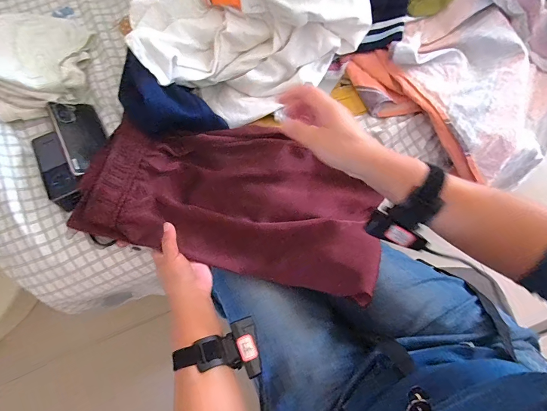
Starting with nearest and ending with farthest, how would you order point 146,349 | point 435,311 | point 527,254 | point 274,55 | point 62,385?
point 527,254
point 435,311
point 274,55
point 62,385
point 146,349

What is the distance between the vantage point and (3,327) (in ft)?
3.380

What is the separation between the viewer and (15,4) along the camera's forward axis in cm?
60.5

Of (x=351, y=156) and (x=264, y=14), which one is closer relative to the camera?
(x=351, y=156)

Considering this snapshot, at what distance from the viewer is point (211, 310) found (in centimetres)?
42.2

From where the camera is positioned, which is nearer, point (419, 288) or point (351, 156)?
point (351, 156)

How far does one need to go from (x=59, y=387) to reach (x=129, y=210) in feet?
3.391

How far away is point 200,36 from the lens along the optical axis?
49.5 centimetres

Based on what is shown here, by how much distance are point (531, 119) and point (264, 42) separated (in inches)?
18.66

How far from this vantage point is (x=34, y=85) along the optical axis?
504mm

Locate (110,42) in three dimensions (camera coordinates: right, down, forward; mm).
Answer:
(-309, -309, 601)

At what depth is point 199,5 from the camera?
493mm

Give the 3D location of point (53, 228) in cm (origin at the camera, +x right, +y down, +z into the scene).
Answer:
(-35.2, 3.6, 50.6)

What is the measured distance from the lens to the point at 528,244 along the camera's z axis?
0.970ft

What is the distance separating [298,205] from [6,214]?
0.461m

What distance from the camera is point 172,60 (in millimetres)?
475

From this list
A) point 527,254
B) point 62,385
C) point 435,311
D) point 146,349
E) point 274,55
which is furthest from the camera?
point 146,349

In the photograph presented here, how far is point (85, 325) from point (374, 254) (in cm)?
120.3

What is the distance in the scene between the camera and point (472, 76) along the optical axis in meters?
0.525

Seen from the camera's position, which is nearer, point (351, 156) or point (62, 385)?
point (351, 156)

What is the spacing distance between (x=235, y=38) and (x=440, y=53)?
13.61 inches

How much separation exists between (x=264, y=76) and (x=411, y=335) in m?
0.467

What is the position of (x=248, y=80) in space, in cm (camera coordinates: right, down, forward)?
(-4.3, -21.5, 54.3)
